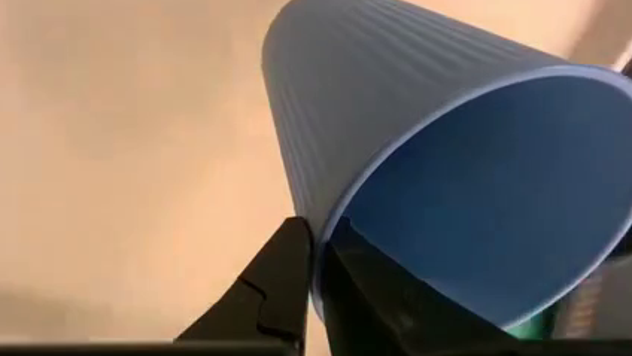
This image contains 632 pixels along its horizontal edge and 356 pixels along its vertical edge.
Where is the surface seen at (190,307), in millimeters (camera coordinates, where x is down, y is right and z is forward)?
(78, -76, 287)

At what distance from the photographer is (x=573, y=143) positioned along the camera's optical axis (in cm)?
13.0

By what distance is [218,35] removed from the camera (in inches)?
8.60

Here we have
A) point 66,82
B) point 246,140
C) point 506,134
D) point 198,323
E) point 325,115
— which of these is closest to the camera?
point 198,323

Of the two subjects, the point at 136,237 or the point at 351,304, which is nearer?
the point at 351,304

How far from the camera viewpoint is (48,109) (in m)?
0.20

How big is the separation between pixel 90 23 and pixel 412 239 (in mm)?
154

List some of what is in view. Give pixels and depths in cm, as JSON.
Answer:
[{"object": "cup", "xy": [459, 166], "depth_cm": 15.8}]

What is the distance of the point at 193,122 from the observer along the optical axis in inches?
9.19

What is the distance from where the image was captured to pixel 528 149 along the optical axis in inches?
5.54

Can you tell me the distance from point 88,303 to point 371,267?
8.99 inches

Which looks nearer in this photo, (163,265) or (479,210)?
(479,210)

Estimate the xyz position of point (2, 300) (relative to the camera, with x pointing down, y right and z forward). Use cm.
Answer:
(6.3, -16.1, 23.6)

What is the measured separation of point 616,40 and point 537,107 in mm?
239

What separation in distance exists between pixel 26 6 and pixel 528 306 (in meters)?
0.20

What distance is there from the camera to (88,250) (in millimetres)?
243

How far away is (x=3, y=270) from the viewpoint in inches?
9.06

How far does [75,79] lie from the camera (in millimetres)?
201
